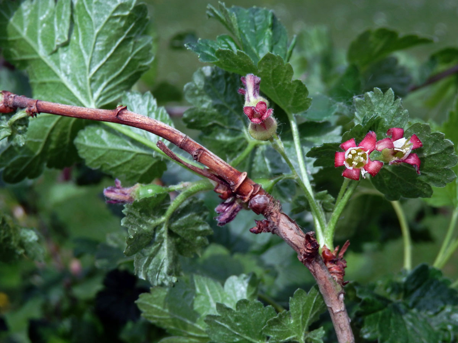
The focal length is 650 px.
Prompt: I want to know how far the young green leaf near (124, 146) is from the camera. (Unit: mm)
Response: 150

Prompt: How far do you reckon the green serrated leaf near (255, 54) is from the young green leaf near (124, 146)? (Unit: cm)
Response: 3.7

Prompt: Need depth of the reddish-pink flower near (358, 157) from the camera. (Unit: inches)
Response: 4.8

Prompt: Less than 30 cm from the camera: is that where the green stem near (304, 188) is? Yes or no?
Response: Yes.

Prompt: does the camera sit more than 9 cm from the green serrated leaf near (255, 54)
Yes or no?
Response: Yes.

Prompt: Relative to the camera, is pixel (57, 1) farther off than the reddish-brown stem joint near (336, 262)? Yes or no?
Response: Yes.

